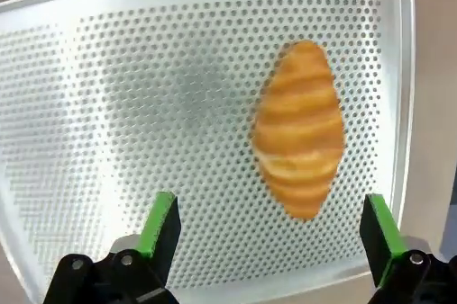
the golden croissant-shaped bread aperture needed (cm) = 6.6
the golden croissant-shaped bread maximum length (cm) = 13.0
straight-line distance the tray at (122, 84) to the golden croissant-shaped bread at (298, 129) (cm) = 13.7
